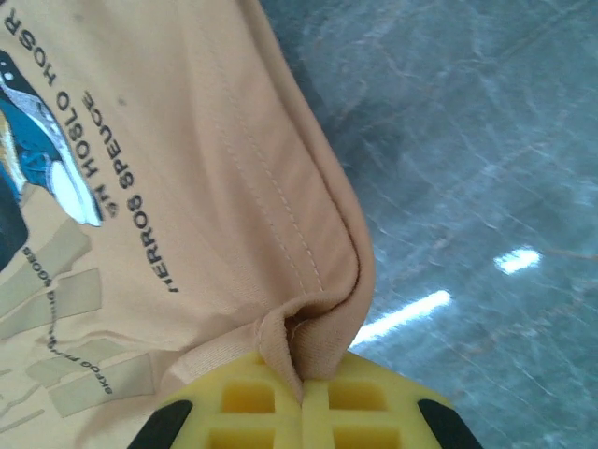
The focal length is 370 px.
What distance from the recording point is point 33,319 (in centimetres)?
18.6

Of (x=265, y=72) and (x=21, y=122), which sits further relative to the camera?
(x=21, y=122)

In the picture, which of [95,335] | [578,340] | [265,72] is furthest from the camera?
[95,335]

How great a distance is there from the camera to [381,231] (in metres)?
0.153

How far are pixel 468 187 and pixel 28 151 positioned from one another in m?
0.186

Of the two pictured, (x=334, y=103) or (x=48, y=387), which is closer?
(x=334, y=103)

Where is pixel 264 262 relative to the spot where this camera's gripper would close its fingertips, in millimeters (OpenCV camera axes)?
(-13, -21, 33)

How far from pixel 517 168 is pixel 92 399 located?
0.227 metres

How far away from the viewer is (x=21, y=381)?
19.8cm

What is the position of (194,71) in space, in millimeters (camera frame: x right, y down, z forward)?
(-38, -52, 127)

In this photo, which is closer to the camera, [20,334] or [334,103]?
[334,103]

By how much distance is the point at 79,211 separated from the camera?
161 millimetres

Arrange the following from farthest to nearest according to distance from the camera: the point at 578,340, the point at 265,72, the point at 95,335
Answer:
the point at 95,335 → the point at 578,340 → the point at 265,72

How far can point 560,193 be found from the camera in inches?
5.44

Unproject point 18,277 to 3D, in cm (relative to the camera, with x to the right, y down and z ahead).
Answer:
(-14.2, 2.8, 18.0)

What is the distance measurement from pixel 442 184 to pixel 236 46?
3.63 inches

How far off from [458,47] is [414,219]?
66 millimetres

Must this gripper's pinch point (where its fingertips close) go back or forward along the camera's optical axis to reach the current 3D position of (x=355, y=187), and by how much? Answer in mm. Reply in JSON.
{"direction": "forward", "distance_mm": 57}

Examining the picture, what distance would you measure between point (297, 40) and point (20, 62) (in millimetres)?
112

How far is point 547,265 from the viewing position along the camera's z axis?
0.145 m

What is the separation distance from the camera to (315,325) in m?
0.082

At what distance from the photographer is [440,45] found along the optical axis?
133mm

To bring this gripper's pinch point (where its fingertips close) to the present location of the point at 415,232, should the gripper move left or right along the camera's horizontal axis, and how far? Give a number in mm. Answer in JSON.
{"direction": "right", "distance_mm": 46}

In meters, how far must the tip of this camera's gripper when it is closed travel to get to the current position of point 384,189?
0.080

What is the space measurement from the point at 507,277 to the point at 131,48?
17.2 cm

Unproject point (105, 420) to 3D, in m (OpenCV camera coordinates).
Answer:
(-0.101, 0.102, 0.185)

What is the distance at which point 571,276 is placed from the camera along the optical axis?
0.476 feet
